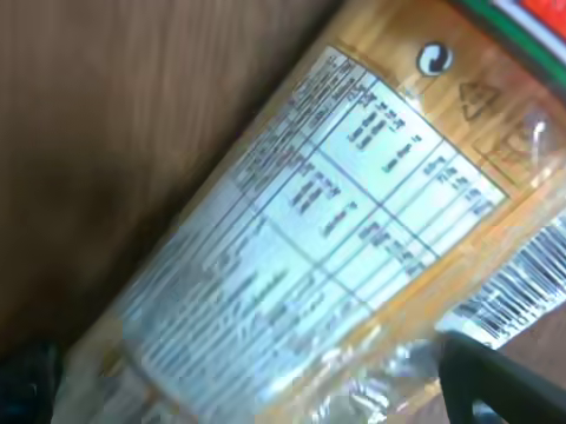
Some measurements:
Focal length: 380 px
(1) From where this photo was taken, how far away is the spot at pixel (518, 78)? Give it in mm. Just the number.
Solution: 70
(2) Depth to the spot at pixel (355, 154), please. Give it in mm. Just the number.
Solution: 74
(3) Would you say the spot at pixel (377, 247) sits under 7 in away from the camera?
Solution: Yes.
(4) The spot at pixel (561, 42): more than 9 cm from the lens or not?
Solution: No.
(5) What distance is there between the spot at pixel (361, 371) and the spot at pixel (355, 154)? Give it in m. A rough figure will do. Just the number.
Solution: 0.05
